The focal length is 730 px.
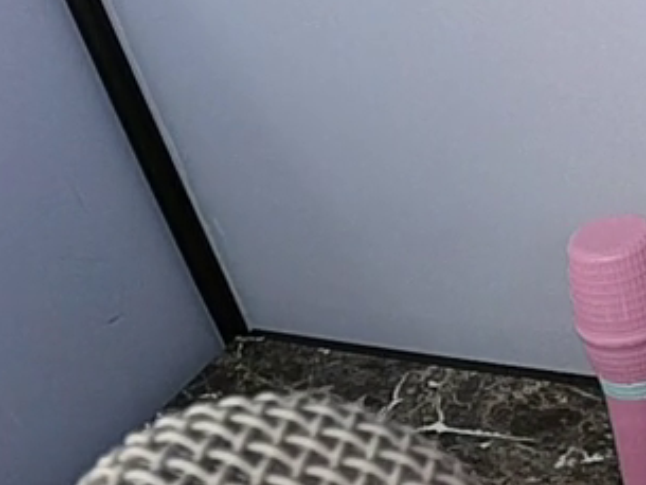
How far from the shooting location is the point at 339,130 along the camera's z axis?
0.720 m

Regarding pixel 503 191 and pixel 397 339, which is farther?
pixel 397 339

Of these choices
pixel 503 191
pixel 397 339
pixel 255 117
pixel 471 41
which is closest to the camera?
pixel 471 41

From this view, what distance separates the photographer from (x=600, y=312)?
0.262m

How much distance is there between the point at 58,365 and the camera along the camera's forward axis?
0.811 m

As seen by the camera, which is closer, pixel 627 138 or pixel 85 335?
pixel 627 138

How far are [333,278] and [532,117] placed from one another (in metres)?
0.341

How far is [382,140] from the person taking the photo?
0.696m

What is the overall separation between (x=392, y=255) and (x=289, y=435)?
0.709 metres

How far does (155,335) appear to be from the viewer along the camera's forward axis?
36.46 inches

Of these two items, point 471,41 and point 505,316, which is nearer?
point 471,41

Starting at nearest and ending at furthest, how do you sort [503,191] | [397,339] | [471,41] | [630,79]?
[630,79] → [471,41] → [503,191] → [397,339]

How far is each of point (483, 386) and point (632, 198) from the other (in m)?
0.253

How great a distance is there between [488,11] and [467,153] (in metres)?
0.137

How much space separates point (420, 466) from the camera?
67mm

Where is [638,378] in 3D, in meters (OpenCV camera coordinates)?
(0.128, 0.053, 0.271)

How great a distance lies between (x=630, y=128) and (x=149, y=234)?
0.607 meters

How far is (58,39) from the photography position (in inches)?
31.53

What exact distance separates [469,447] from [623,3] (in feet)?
1.340

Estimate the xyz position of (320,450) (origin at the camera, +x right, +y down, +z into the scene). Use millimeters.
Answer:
(0, 19, 66)

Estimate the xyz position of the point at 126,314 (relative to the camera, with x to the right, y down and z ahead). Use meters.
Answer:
(-0.248, 0.091, 0.888)

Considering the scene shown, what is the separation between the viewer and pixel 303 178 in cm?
79.0

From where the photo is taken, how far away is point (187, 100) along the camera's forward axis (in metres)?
0.831
